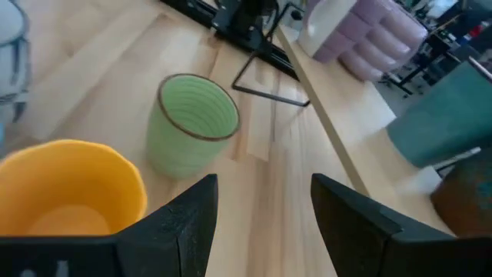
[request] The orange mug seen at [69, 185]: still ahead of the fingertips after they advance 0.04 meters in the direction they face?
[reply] Yes
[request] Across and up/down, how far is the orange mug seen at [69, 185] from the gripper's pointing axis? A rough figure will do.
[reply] 15 centimeters to the left, 5 centimeters down
